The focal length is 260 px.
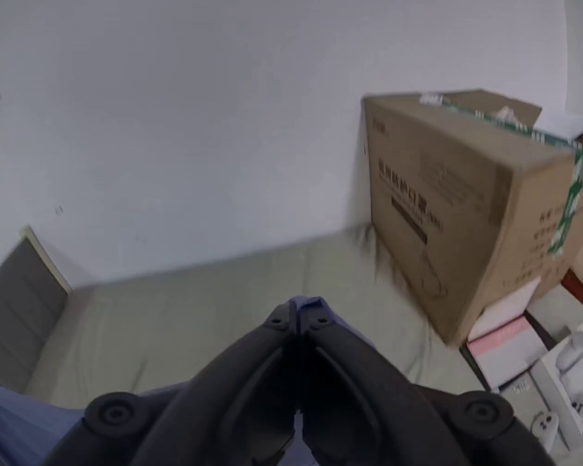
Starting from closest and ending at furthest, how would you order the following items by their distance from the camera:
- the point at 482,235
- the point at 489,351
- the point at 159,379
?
the point at 482,235
the point at 489,351
the point at 159,379

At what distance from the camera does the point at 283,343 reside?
0.086 meters

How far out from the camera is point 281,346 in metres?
0.084

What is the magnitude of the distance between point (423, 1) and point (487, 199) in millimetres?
759

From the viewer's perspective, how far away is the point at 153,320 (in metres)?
0.831

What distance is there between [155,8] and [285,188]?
74.8 centimetres

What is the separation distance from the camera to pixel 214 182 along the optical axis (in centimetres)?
87.2

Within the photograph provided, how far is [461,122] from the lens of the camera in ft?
1.572

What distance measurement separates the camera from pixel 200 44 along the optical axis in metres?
0.601

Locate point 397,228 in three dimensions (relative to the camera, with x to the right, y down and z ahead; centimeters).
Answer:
(33.9, -0.8, 80.1)

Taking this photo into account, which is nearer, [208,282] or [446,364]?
[446,364]

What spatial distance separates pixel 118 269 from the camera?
3.349 ft

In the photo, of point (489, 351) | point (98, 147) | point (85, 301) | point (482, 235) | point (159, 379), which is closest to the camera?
point (482, 235)

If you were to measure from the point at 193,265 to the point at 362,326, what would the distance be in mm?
705

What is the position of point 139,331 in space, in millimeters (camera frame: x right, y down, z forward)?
(-533, 361, 796)

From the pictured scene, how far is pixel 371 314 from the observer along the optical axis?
2.360ft

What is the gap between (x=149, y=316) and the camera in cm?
85.0

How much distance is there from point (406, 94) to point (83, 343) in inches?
59.87

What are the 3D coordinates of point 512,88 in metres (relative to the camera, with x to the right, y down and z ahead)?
(1.023, -0.622, 0.786)

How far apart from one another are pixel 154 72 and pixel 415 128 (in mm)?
758

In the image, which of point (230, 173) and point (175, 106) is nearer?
point (175, 106)

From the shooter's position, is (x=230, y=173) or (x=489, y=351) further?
(x=230, y=173)

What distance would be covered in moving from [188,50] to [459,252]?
0.887 meters
